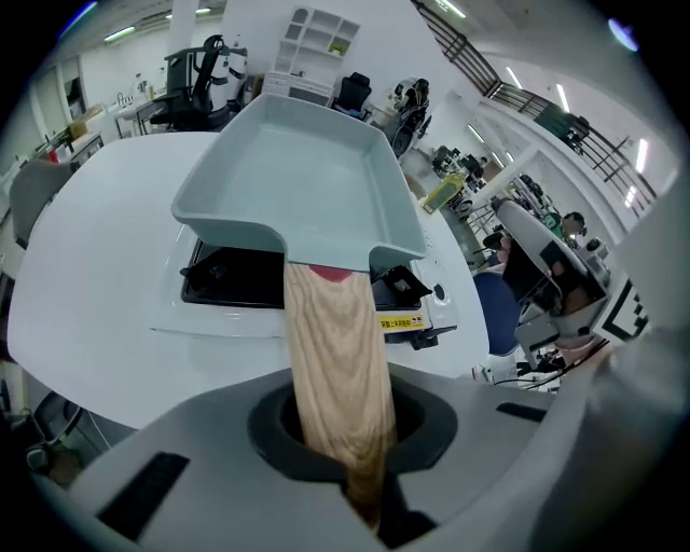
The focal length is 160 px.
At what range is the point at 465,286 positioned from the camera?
1.309ft

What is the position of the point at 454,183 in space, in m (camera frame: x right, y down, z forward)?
(0.311, -0.265, 0.370)

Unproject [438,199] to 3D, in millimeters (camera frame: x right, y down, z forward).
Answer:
(286, -236, 427)

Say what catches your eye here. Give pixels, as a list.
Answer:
- wooden handle (334, 355)

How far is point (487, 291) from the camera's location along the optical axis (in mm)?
723

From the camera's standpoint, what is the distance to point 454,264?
0.42m

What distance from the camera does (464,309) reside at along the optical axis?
1.140 feet

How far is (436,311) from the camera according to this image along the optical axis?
18.8cm

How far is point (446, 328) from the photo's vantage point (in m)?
0.19

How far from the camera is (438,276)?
21.6cm

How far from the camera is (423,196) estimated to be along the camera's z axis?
42.6 cm
